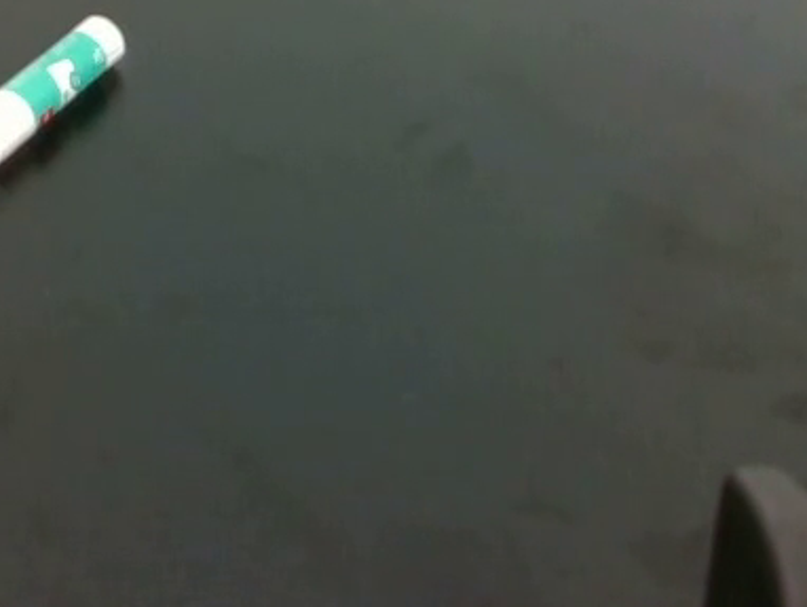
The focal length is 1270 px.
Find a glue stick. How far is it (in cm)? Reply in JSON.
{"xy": [24, 104], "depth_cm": 43.3}
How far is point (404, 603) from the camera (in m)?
0.316
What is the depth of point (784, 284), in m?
0.415
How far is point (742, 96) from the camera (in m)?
0.494
